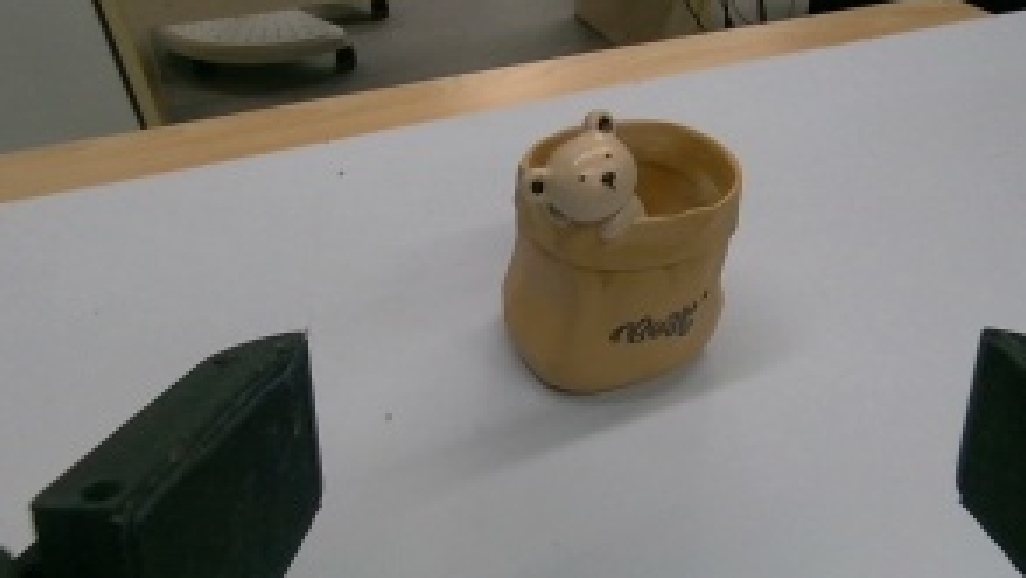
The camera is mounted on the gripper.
<question>Give me the width of the tan bear pot, please. Give it in cm.</question>
<answer>7.5</answer>
